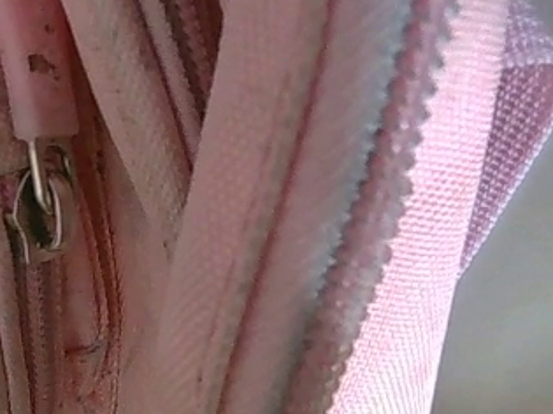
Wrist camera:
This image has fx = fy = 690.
Point [248, 311] is at a depth of 2.6 inches.
From the lens, point [376, 149] is about 2.5 inches away.
Point [483, 232] is at a depth of 4.3 inches.
Looking at point [267, 348] and point [197, 55], the camera sits closer to point [267, 348].
The distance of point [248, 311] from point [197, 55] is about 1.6 inches.
